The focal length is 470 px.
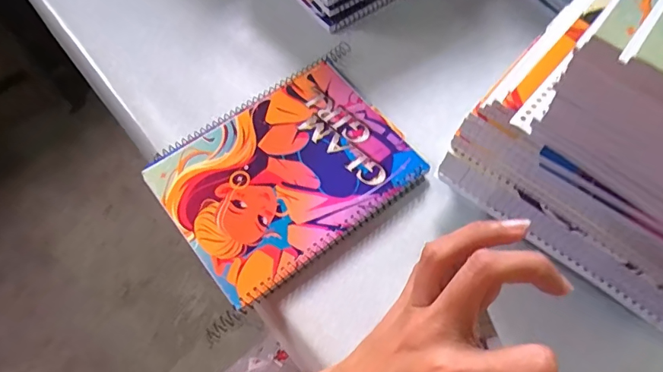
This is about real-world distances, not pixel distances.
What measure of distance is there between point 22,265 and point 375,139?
44.57 inches

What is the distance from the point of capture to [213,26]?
49.1 centimetres

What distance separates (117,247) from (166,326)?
234 mm

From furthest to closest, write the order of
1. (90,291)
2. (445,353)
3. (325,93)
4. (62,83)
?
(62,83)
(90,291)
(325,93)
(445,353)

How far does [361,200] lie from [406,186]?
0.042 metres

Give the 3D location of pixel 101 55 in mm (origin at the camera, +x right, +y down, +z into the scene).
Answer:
(-230, -130, 469)

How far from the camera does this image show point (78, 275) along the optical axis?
1.156 m

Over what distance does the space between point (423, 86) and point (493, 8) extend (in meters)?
0.132

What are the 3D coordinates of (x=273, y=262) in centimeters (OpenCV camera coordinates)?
(-4.5, 5.9, 36.3)

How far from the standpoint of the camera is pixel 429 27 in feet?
1.628

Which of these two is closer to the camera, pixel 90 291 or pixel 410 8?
pixel 410 8

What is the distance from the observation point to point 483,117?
1.088ft

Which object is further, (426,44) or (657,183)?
(426,44)

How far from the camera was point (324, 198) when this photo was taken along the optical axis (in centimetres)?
38.9

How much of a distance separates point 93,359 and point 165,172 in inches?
36.52

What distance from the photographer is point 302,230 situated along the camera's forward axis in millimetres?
376

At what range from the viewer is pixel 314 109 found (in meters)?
0.427

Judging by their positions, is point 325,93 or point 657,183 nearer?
point 657,183

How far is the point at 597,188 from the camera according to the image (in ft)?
0.915

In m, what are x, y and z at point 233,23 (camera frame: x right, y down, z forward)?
(-0.102, -0.169, 0.487)

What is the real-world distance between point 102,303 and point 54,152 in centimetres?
46.5

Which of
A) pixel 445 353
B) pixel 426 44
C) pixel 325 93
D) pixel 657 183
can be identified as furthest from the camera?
pixel 426 44

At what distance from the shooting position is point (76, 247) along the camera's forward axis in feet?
3.833
